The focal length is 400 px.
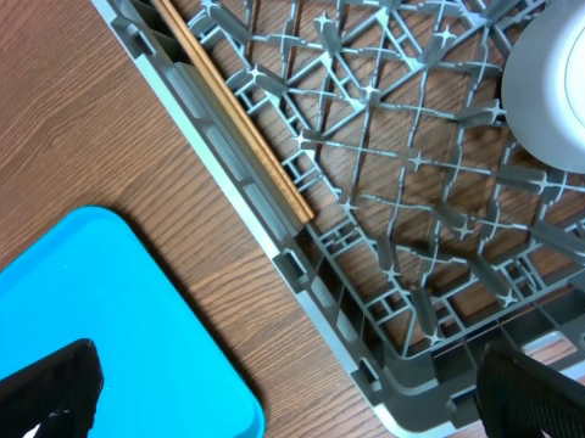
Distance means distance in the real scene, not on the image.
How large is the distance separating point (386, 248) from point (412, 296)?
4.6cm

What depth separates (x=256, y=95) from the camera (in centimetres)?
34.4

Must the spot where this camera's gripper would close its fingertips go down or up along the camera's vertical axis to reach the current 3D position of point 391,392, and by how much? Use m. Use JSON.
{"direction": "down", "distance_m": 0.092}

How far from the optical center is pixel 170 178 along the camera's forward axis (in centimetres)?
37.8

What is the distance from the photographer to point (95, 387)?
9.4 cm

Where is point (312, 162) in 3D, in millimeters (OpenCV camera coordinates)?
(17, -49, 342)

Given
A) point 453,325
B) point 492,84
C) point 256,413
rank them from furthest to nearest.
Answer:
point 256,413
point 453,325
point 492,84

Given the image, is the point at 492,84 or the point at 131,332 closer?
the point at 492,84

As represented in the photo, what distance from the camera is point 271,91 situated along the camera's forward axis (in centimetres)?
33.5

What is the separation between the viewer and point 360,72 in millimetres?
328

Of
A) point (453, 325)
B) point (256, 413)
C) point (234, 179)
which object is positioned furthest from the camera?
point (256, 413)

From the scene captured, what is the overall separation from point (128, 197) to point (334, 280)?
8.57 inches

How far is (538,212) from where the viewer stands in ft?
1.05

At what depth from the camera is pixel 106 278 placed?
411mm

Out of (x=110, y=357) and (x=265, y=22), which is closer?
(x=265, y=22)

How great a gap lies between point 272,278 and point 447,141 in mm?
197

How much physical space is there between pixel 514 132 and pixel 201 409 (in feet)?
1.29

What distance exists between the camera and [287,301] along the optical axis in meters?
0.38

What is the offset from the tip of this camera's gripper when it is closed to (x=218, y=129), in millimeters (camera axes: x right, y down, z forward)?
(-55, -103, 207)

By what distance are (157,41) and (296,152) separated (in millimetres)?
138

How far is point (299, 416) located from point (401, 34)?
1.210 feet

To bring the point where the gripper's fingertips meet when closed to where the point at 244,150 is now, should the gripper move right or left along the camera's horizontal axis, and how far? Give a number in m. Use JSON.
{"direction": "left", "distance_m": 0.038}

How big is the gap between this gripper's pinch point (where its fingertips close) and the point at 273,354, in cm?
31.5

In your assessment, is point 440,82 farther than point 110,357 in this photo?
No

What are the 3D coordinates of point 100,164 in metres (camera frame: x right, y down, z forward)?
(-0.191, -0.054, 0.389)

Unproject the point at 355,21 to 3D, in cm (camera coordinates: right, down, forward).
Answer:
(5.1, -16.2, 32.1)

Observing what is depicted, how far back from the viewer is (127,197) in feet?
1.28
